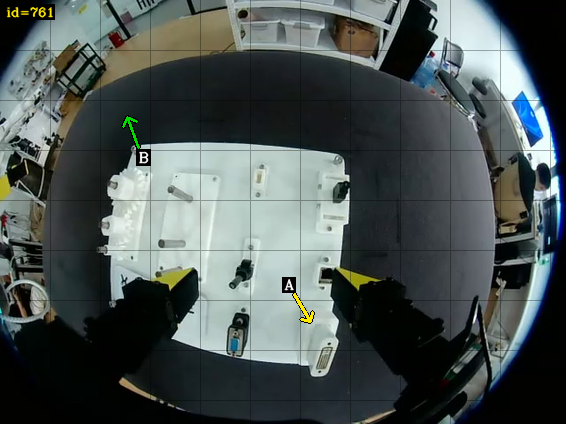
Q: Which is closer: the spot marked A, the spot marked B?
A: the spot marked A
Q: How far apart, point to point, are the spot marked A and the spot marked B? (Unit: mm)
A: 423 mm
